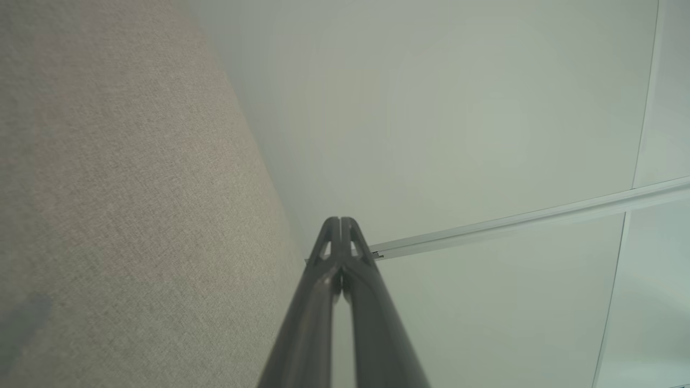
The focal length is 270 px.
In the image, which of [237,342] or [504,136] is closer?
[237,342]

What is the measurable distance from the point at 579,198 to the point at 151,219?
0.913 m

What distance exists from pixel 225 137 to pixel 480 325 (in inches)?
39.51

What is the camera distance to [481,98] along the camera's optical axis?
0.613 m

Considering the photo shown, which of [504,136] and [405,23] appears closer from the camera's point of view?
[405,23]

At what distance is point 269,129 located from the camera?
68.1cm

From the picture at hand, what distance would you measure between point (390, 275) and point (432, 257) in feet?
0.480

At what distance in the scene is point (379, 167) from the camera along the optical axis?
70.5 centimetres

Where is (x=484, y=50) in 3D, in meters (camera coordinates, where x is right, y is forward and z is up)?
(0.308, 0.572, 0.301)

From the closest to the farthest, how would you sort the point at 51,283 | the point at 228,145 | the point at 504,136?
1. the point at 51,283
2. the point at 228,145
3. the point at 504,136

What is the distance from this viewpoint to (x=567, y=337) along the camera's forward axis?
2.815 feet

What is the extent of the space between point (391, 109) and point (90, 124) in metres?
0.574

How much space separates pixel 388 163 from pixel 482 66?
0.997 ft

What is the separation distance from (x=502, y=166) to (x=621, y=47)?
350 mm

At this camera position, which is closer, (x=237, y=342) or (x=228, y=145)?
(x=237, y=342)

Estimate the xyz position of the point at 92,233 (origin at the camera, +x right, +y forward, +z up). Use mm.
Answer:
(-138, 142, -25)

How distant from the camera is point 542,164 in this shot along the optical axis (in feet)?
2.170

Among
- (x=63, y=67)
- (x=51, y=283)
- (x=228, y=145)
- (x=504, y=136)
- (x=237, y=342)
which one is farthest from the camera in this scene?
(x=504, y=136)

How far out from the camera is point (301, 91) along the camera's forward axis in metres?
0.630

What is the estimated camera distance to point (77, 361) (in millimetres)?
122

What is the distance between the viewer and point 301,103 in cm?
64.3

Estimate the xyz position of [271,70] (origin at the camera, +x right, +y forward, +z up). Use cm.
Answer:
(-16.8, 61.3, 27.2)

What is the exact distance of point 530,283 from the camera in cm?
79.8
